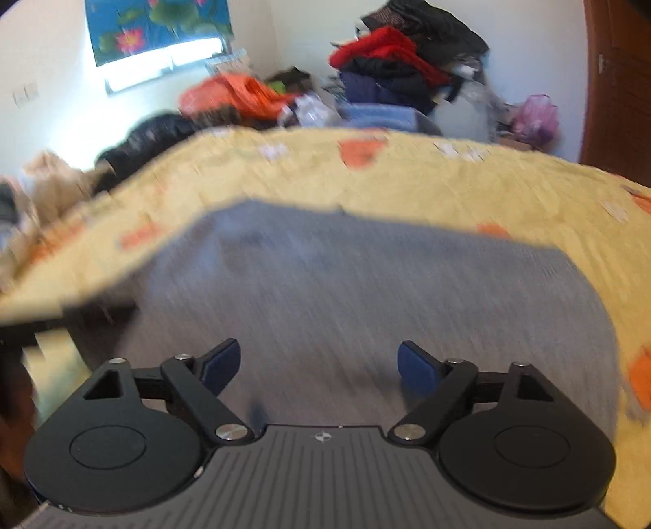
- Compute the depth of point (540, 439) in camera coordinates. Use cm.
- Somewhere near 4.5 centimetres.
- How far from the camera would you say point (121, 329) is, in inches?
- About 8.9 inches.
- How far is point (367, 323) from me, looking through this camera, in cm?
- Close to 20.0 centimetres.
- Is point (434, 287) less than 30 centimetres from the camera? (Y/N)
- Y
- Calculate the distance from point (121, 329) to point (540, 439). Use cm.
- It's about 28.9 centimetres.
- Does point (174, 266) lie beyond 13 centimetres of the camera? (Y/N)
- Y
